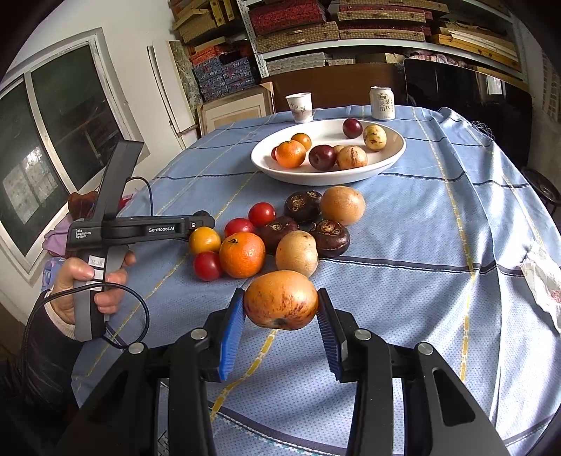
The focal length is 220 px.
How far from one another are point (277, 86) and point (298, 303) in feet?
4.93

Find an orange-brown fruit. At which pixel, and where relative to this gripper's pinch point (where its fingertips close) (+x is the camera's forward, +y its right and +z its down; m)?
[281,304], offset (-0.026, -0.001, -0.004)

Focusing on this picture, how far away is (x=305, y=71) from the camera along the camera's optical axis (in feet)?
3.47

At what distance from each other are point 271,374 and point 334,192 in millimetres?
170

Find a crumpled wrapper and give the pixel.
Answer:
(541, 281)

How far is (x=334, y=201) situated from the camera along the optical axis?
0.671 feet

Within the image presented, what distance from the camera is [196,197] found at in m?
0.36

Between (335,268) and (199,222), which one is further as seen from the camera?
(199,222)

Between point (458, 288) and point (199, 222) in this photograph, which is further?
point (199, 222)

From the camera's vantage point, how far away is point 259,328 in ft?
0.52

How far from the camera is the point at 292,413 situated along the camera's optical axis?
0.10 meters

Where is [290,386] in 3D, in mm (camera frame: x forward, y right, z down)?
(117, 6, 96)

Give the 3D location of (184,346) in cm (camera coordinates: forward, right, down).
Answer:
(6.5, -3.5, 3.9)

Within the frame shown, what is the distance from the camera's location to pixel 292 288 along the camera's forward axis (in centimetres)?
10.7

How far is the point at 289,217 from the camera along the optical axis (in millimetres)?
228

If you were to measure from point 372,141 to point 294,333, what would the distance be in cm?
30.0

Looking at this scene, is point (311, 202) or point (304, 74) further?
point (304, 74)

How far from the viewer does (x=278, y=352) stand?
14.1cm

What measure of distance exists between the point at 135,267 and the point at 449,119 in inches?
29.65
